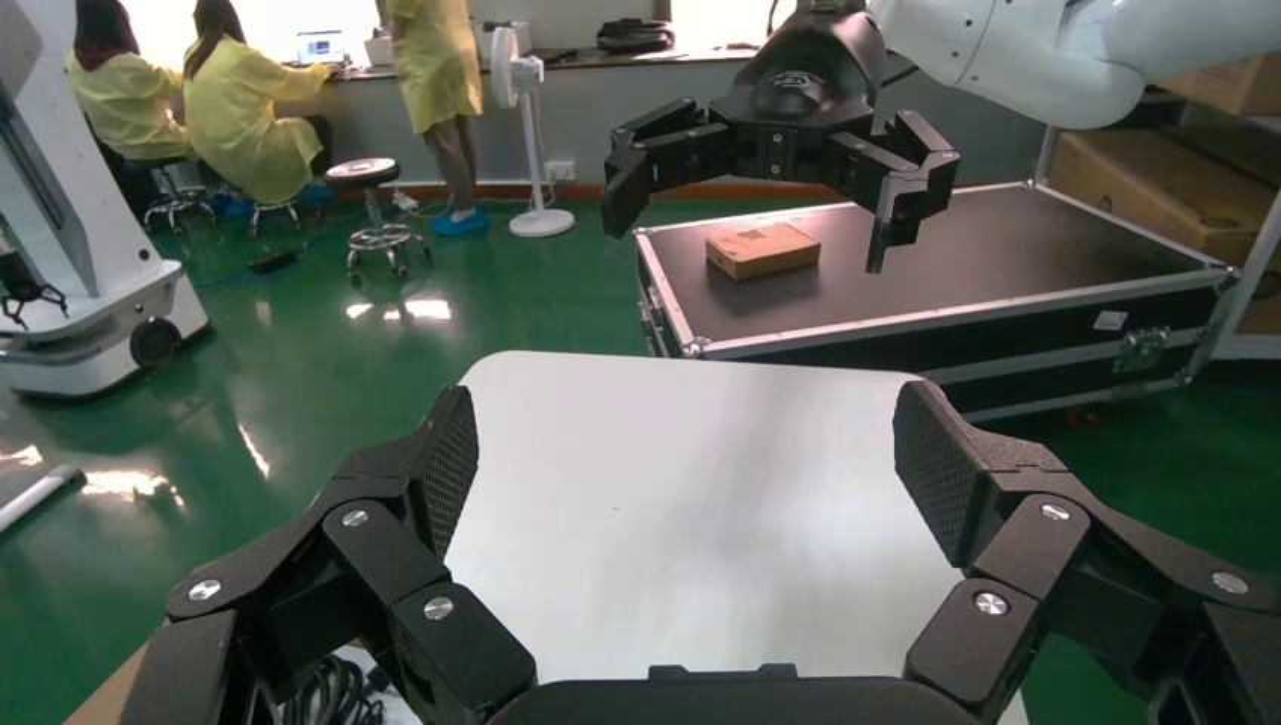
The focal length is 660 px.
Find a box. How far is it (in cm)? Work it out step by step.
Position in the image: (754, 252)
Edge pixels: (711, 262), (812, 239)
Apparent span = √((812 - 711)² + (262 - 239)²) = 104 px
Real span ≈ 26.0 cm
Distance = focal length · real span / apparent span = 660 · 26.0 / 104 = 165.0 cm
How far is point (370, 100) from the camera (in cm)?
366.0
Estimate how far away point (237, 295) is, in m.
2.791
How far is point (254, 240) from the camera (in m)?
3.306
